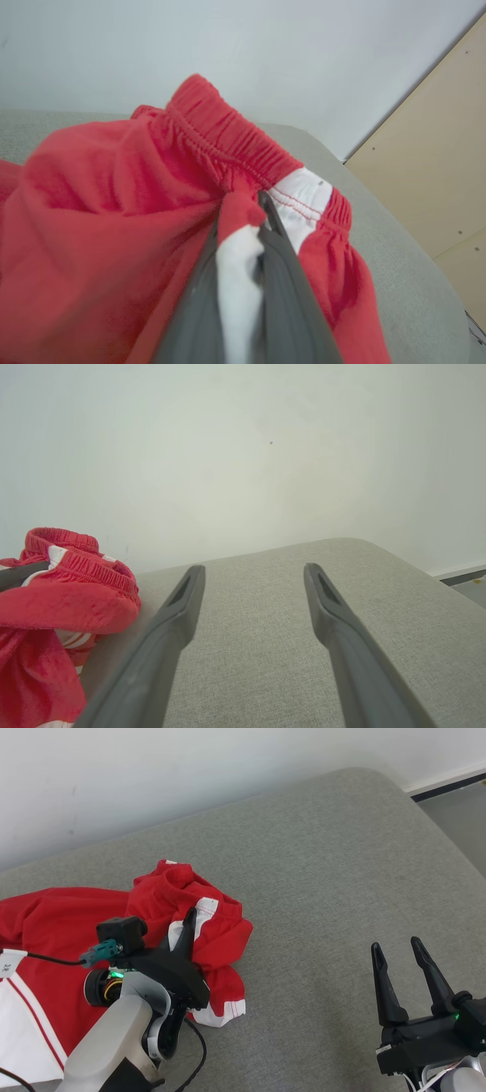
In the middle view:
<question>What's the depth of the garment at (35, 607) in this frame?
[A] 19.1 cm
[B] 32.5 cm
[C] 93.5 cm
[D] 55.1 cm</question>
<answer>A</answer>
<question>what depth is the spot at pixel (156, 412) at
[A] 30.2 cm
[B] 9.9 cm
[C] 52.8 cm
[D] 17.3 cm</question>
<answer>C</answer>
<question>Let me know the depth of the spot at pixel (413, 558).
[A] 48.7 cm
[B] 79.6 cm</question>
<answer>B</answer>
<question>Could you estimate how far the spot at pixel (424, 663) is from the camera?
[A] 42.2 cm
[B] 23.0 cm</question>
<answer>B</answer>
<question>Check: the spot at pixel (235, 426) nearer than 23 cm to camera?
[A] Yes
[B] No</question>
<answer>B</answer>
